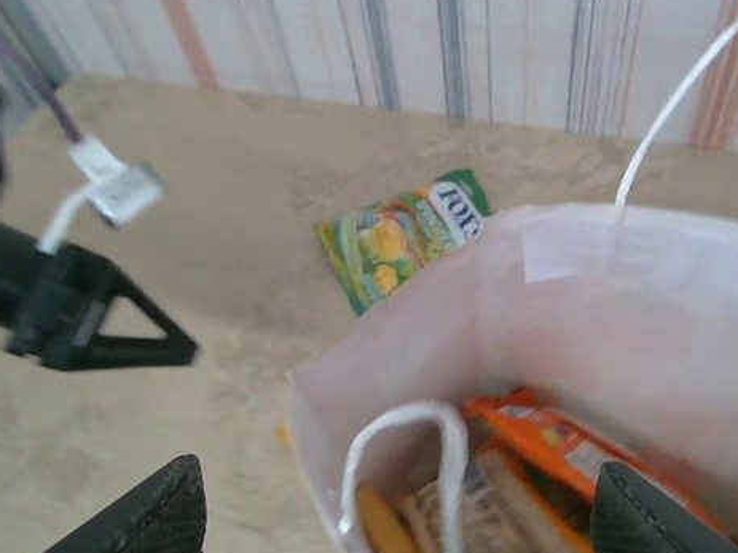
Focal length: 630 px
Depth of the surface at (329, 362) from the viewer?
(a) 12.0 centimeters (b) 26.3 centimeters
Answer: (b) 26.3 centimeters
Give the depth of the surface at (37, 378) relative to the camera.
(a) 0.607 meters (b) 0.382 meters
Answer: (a) 0.607 meters
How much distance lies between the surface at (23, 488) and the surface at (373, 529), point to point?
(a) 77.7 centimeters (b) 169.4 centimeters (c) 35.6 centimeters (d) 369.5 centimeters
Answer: (c) 35.6 centimeters
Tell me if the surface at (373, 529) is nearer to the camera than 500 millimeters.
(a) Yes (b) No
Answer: (a) Yes
